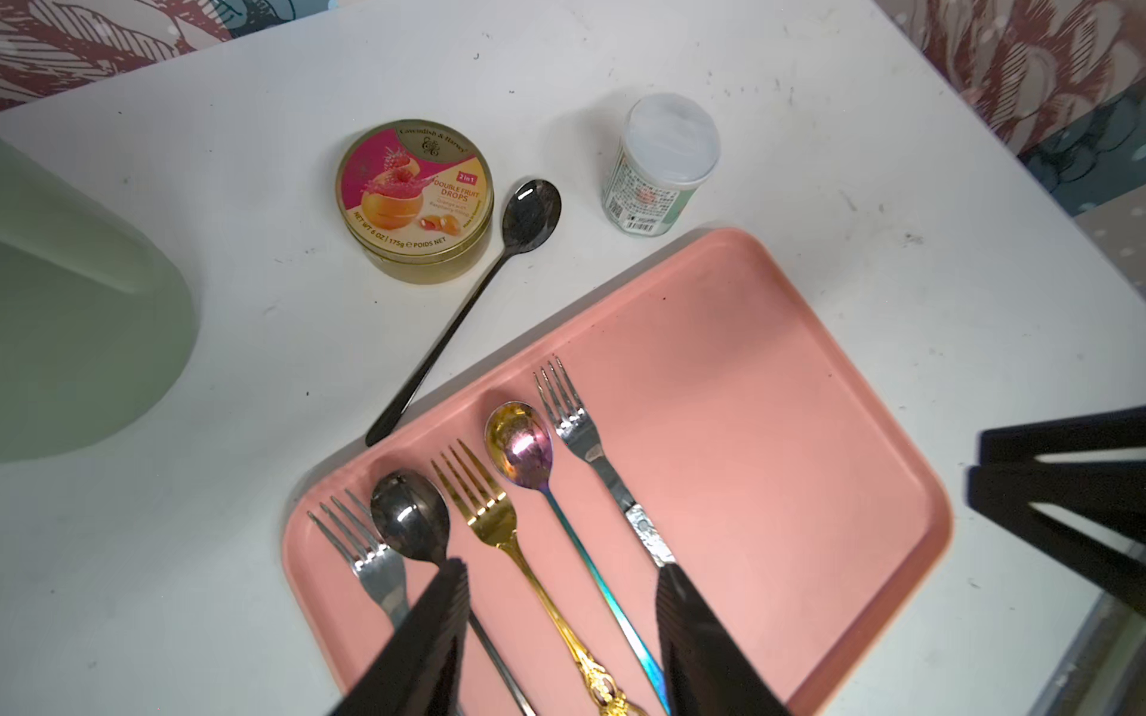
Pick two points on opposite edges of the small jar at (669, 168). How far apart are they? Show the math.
Physical size ~ 5.8 cm
Edge pixels: (619, 153), (704, 180)
Apparent size = sqrt((704 - 619)**2 + (180 - 153)**2) = 89 px
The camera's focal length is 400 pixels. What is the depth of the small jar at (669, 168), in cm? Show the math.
Distance = focal length * physical size / apparent size = 400 * 5.8 / 89 = 26.1 cm
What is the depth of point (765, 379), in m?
0.30
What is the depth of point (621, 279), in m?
0.31
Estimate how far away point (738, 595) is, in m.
0.26
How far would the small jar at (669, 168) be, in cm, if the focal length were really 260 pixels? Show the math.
Distance = focal length * physical size / apparent size = 260 * 5.8 / 89 = 16.9 cm
